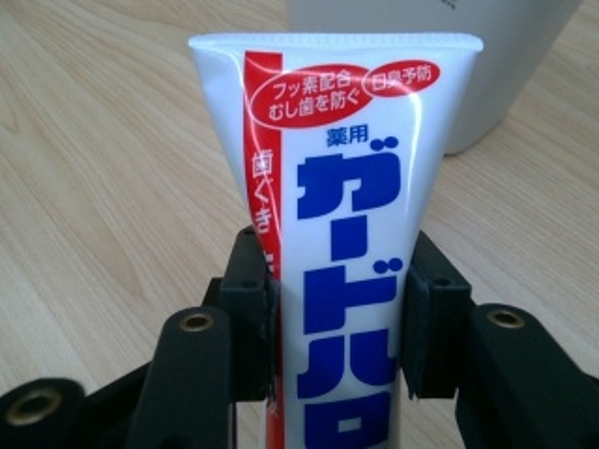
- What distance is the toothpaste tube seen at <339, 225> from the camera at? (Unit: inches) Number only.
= 3.0
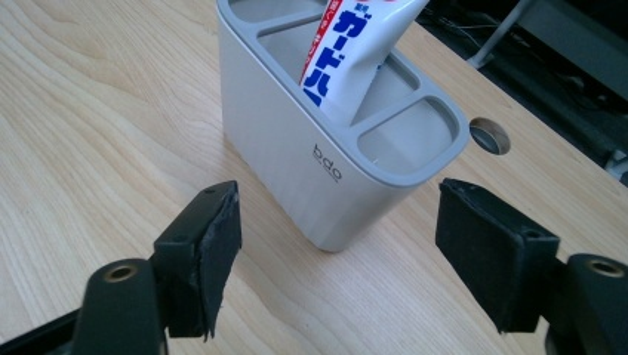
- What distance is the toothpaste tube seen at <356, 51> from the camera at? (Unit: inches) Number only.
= 6.4
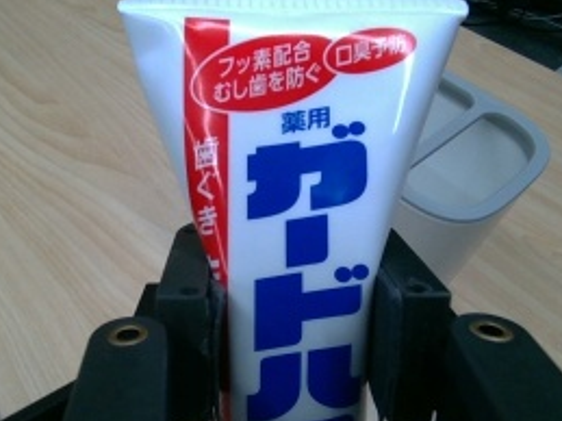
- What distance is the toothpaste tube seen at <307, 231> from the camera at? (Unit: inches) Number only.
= 3.0
